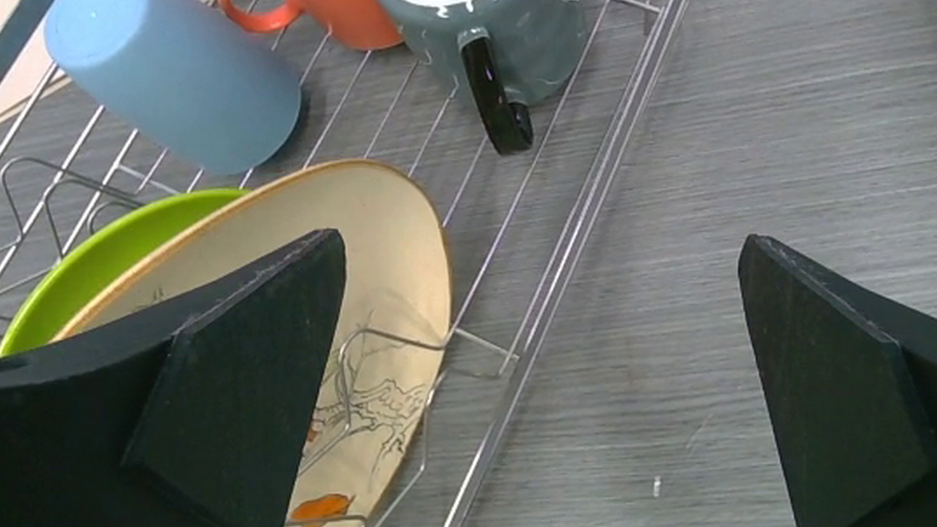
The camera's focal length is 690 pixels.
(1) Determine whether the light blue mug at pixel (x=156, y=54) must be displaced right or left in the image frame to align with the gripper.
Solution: right
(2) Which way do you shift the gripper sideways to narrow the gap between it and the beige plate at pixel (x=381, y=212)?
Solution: left
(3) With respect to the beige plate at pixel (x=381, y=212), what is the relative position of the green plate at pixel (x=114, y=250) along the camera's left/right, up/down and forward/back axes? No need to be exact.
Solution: left 97 millimeters, down 14 millimeters, back 10 millimeters
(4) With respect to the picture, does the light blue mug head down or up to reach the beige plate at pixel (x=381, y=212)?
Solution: down
